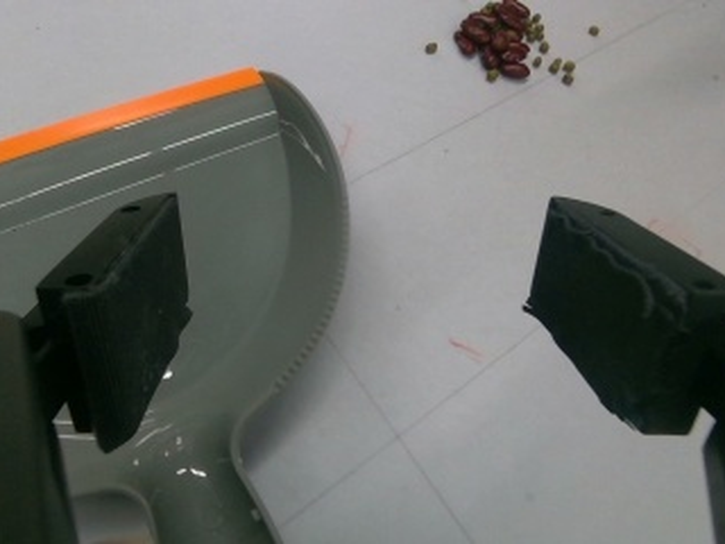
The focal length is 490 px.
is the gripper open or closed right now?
The gripper is open.
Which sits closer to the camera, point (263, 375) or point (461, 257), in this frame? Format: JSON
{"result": "point (263, 375)"}
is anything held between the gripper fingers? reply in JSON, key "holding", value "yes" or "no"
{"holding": "no"}
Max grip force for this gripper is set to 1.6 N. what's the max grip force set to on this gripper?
The max grip force is set to 1.6 N.
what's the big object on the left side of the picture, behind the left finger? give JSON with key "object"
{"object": "dustpan"}
